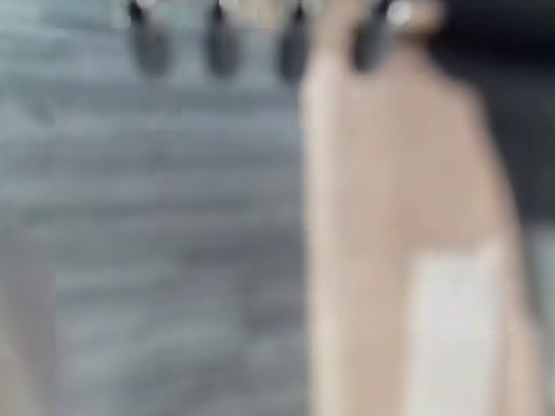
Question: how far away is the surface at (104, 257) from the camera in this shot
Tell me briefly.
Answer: The camera is 67.4 centimeters from the surface at (104, 257).

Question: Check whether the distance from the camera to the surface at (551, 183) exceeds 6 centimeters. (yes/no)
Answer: Yes

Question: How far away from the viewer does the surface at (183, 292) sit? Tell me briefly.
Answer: That's 73.2 centimeters.

